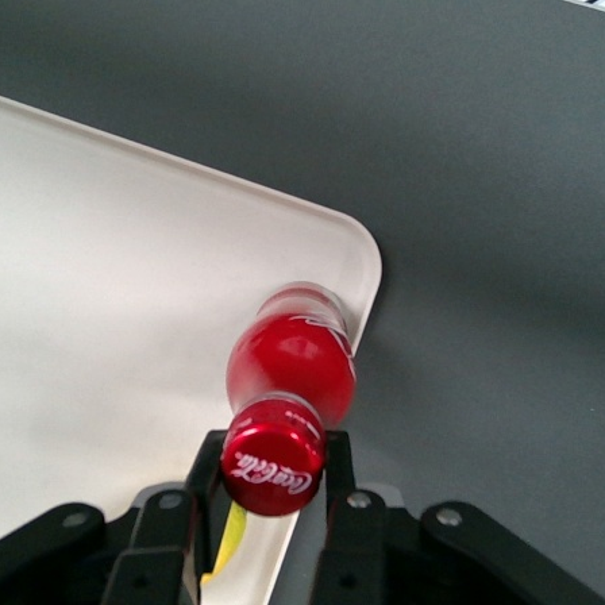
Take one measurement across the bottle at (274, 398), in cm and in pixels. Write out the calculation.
Actual size ≈ 4.6 cm
Opposite edges: (229, 395), (350, 403)
Size in the image = √((350 - 229)² + (403 - 395)²) = 121 px
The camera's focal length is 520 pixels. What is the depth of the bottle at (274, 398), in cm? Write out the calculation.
Depth = focal length × actual size / size in the image = 520 × 4.6 / 121 = 19.8 cm
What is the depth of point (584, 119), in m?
0.325
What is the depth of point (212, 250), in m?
0.325
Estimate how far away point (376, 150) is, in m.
0.327
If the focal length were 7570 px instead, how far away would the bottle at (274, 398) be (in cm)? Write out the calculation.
Depth = focal length × actual size / size in the image = 7570 × 4.6 / 121 = 287.8 cm
